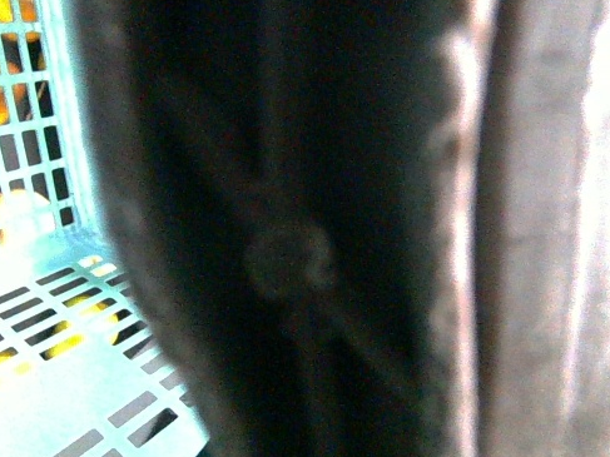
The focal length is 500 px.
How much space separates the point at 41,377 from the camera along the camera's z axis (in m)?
0.227

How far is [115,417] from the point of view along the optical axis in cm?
20.4

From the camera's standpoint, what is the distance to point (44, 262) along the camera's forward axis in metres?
0.302

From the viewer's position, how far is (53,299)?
26.4 cm

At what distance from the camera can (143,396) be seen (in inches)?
8.44

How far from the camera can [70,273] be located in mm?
312
